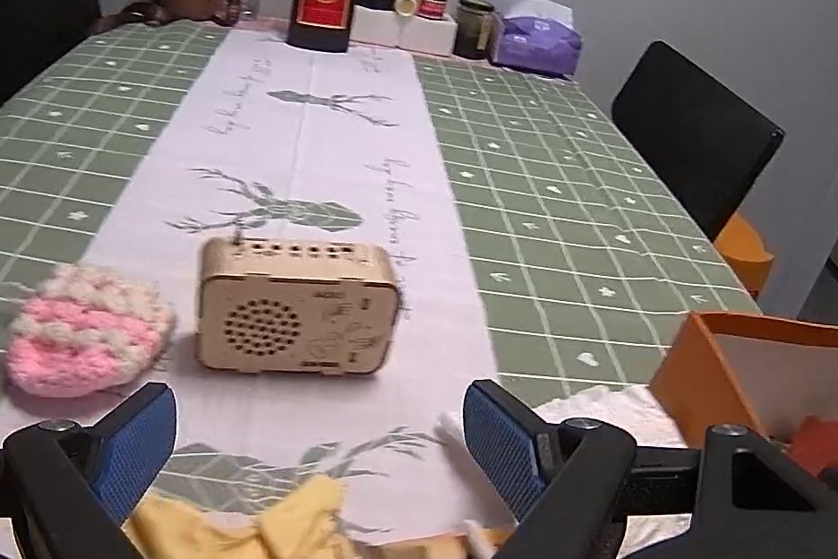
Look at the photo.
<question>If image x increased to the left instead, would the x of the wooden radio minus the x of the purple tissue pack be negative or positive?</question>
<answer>Positive</answer>
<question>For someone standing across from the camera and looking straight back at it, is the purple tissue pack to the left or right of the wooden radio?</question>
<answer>Left</answer>
